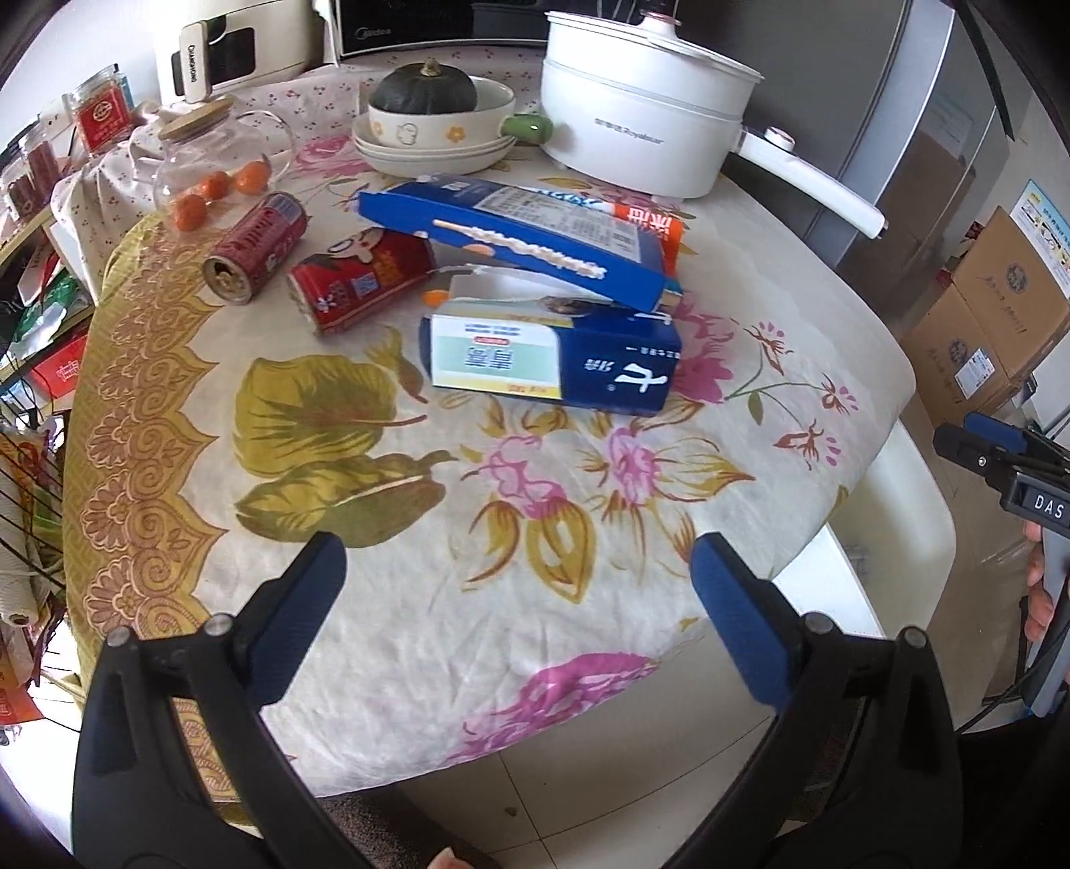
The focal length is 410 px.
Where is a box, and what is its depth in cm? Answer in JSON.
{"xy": [566, 351], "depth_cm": 20.0}
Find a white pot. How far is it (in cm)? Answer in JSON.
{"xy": [644, 109], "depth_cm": 27.5}
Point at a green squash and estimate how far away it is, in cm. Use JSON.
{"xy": [418, 89], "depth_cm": 27.6}
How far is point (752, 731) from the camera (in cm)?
37.5
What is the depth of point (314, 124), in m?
0.377
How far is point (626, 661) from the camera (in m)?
0.165
